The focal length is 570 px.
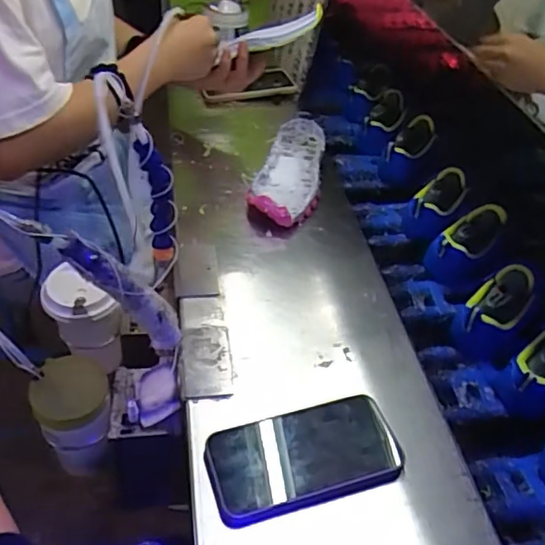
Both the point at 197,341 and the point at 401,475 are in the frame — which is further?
the point at 197,341

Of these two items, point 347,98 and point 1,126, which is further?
point 347,98

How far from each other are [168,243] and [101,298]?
10.2 cm

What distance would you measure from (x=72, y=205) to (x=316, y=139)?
389 millimetres

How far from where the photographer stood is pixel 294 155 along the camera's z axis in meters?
0.876

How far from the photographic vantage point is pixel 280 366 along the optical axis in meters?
0.577

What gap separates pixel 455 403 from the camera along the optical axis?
611 mm

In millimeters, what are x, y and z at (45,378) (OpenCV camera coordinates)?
(-229, 107, 573)

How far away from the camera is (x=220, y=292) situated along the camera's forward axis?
0.649 metres

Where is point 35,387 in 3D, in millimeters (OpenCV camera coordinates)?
(-234, 113, 561)

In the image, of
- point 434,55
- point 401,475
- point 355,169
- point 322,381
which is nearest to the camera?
point 401,475

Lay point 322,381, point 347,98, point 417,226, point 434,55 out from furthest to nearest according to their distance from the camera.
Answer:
1. point 434,55
2. point 347,98
3. point 417,226
4. point 322,381

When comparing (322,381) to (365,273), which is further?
(365,273)

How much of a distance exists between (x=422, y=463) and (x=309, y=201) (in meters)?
0.393

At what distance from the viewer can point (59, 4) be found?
67.5cm

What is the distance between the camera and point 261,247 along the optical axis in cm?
72.6

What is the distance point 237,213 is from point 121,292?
286mm

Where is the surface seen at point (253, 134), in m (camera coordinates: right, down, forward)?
(-0.033, -0.238, 0.977)

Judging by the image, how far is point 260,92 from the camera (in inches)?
41.27

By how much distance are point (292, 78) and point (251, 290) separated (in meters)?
0.583

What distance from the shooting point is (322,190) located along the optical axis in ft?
2.724

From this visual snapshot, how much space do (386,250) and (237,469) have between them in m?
0.435

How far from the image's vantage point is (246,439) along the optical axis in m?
0.497
